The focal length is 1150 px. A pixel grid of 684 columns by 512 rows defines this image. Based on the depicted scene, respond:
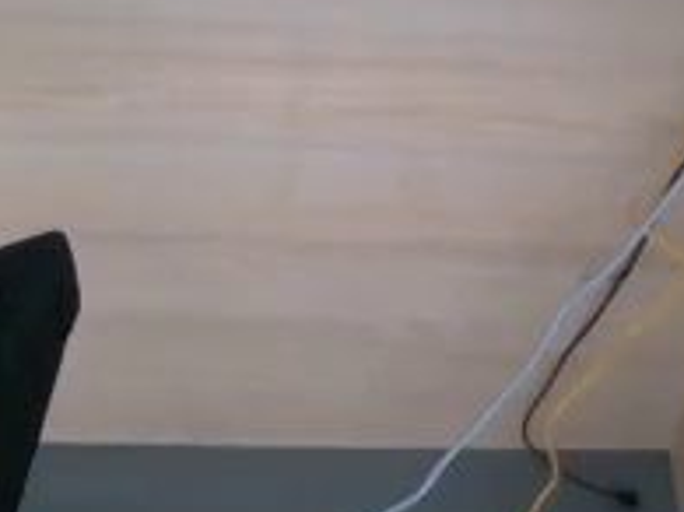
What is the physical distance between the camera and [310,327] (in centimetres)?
112.4

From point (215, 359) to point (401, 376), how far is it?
18.5 cm

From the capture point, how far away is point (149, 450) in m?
1.26

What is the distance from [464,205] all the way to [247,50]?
0.763 feet

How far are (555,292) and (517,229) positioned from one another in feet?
0.30

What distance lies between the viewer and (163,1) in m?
0.88

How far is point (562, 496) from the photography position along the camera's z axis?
1205 mm

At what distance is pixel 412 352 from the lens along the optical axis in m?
1.15

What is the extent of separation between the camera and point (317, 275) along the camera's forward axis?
1076mm

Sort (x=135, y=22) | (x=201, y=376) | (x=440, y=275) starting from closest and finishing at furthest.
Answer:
(x=135, y=22), (x=440, y=275), (x=201, y=376)

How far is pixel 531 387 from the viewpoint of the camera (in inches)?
46.04

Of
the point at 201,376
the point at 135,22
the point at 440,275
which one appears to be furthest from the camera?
the point at 201,376

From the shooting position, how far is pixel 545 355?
1.13 metres

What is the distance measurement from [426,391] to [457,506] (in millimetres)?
129

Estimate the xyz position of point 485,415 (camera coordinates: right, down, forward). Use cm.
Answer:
(15.4, 16.9, 120.7)

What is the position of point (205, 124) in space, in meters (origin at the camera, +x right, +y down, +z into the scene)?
(-0.105, -0.102, 0.957)

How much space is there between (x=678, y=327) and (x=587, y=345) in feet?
0.29

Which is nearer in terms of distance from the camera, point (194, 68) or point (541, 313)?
point (194, 68)

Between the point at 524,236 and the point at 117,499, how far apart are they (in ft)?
1.67

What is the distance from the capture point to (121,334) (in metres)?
1.14

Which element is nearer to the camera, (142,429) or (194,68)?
(194,68)

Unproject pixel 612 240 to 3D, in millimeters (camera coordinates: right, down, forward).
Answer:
(243, -12, 1027)
